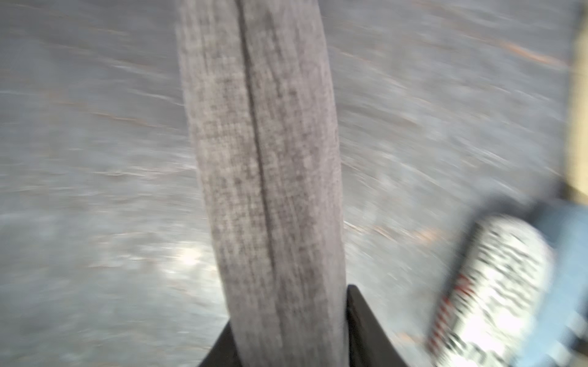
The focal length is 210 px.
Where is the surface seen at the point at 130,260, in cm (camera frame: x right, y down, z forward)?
(-12.1, 5.5, 15.1)

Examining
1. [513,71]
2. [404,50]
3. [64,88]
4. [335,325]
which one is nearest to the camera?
[335,325]

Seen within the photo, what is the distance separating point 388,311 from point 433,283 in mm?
52

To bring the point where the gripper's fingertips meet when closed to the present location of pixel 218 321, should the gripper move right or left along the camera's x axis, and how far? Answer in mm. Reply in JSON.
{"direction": "left", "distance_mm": 64}

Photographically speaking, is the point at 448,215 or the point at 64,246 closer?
the point at 64,246

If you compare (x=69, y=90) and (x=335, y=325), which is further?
(x=69, y=90)

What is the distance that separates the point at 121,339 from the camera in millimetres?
158

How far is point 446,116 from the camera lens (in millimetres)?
178

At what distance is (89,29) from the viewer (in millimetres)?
127

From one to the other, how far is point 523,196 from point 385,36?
0.206 m

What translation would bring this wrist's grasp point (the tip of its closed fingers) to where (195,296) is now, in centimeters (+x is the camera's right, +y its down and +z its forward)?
(-7.9, 3.5, 6.8)

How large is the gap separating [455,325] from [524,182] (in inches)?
5.82

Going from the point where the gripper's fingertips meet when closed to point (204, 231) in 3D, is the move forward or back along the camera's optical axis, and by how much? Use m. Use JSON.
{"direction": "forward", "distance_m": 0.062}

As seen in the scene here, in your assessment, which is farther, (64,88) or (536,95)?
(536,95)

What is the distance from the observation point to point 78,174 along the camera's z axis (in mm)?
137

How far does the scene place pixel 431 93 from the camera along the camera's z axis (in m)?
0.172

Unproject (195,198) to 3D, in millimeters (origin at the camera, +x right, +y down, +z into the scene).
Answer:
(-74, 12, 152)

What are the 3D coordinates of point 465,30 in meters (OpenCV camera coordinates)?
(0.140, -0.116, 0.169)

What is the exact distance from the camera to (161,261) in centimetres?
15.5

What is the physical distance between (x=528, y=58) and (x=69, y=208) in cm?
38.3

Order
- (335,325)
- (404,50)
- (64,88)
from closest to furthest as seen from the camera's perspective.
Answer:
(335,325) < (64,88) < (404,50)

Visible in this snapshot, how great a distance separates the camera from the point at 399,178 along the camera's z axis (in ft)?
0.587

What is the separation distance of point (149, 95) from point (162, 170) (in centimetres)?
4.7

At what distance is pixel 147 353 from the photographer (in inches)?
6.42

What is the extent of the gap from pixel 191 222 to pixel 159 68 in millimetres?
101

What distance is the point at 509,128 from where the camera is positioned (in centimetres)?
19.2

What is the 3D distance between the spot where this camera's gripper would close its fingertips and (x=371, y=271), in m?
0.119
